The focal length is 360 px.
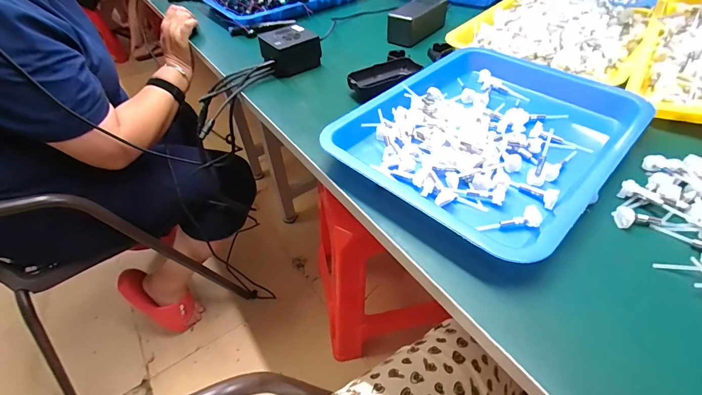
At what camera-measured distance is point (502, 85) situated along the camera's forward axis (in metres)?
0.501

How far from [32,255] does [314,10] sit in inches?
40.90

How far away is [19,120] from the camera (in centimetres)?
57.7

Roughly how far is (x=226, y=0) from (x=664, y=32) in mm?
758

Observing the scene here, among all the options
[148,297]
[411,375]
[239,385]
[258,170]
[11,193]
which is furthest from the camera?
[258,170]

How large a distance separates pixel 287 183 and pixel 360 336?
60.1 centimetres

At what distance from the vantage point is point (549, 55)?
20.58 inches

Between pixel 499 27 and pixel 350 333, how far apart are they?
2.418 ft

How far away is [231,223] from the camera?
91.1 centimetres

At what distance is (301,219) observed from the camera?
4.507 feet

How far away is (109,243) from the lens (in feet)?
2.700

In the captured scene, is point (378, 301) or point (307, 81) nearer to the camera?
point (307, 81)

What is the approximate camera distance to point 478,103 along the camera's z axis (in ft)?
1.545

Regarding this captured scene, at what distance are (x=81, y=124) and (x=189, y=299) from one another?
656mm

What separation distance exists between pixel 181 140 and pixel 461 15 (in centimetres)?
71.6

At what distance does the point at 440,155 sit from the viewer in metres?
0.392

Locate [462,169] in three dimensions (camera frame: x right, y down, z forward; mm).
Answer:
(116, -29, 373)

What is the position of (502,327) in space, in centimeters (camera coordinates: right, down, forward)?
(11.9, 10.2, 27.9)

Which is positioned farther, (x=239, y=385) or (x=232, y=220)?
(x=232, y=220)

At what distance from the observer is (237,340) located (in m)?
1.041

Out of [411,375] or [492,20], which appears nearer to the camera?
[411,375]

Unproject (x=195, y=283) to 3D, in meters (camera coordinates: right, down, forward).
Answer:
(-0.512, 0.284, 1.173)

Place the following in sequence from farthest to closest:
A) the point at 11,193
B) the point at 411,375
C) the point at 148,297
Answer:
the point at 148,297
the point at 11,193
the point at 411,375
